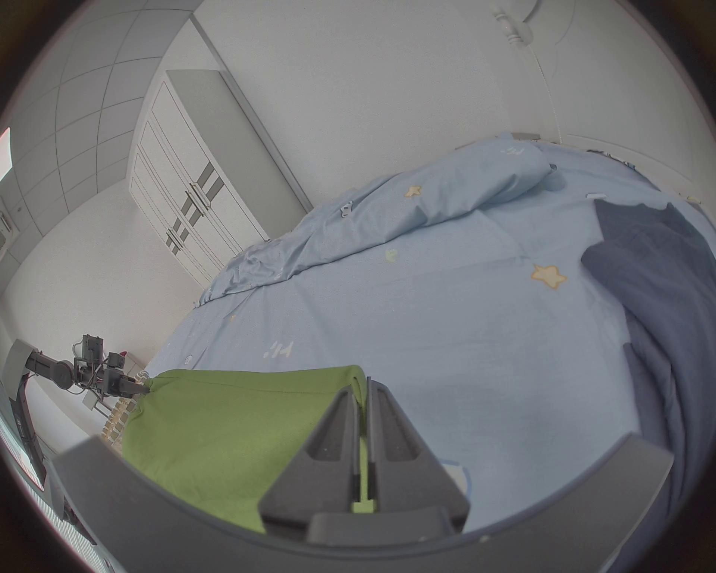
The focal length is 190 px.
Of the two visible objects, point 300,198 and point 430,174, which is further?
point 300,198

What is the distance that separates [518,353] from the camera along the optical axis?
11.1 centimetres

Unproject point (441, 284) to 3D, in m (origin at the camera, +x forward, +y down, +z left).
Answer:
(0.205, -0.003, -0.094)

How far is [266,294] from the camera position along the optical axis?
0.456m

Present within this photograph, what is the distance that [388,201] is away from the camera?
14.54 inches

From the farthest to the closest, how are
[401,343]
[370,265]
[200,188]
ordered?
[200,188], [370,265], [401,343]

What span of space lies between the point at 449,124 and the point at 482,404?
1362mm

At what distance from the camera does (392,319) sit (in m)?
0.202

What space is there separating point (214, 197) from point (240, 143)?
41.2cm

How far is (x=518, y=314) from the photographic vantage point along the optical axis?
0.431 ft

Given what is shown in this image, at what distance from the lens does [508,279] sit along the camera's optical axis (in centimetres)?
16.1

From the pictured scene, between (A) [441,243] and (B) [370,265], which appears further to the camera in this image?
(B) [370,265]

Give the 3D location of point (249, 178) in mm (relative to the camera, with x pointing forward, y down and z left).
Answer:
(1070, -715, 707)

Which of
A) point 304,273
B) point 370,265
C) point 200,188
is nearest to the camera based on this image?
point 370,265

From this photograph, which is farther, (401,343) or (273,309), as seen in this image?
(273,309)

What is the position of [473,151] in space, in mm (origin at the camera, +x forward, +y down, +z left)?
(337, -304, -260)

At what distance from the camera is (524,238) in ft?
0.609

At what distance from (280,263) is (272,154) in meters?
1.297

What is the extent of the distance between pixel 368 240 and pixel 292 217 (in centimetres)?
120.1

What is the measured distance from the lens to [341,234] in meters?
0.402

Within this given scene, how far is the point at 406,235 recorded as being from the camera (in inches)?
13.39

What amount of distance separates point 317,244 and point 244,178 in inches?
41.87

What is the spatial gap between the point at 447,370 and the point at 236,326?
1.428 feet
